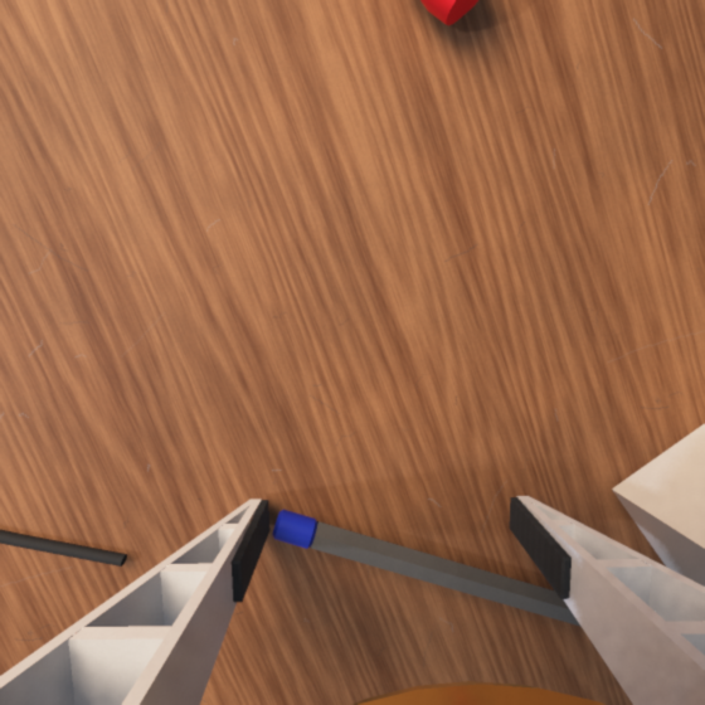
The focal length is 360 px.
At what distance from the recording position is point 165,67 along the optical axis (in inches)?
3.87

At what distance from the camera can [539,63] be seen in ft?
0.33

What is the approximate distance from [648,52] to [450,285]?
0.09 meters

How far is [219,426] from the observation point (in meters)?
0.11

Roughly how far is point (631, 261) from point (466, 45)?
78 millimetres

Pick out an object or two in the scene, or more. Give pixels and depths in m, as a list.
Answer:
- pencil (419, 565): 0.106 m

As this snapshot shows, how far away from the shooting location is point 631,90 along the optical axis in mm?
102

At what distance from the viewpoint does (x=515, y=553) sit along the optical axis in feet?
0.38

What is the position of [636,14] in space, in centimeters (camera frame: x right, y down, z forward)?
(7.9, -9.4, 10.0)

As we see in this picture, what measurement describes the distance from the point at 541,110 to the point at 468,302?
0.188 feet

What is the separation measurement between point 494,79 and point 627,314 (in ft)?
0.26

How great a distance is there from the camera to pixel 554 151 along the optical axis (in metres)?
0.10

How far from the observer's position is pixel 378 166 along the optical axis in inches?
4.03

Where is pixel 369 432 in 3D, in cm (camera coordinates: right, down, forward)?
(0.5, 2.4, 11.0)

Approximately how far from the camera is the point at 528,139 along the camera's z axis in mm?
102
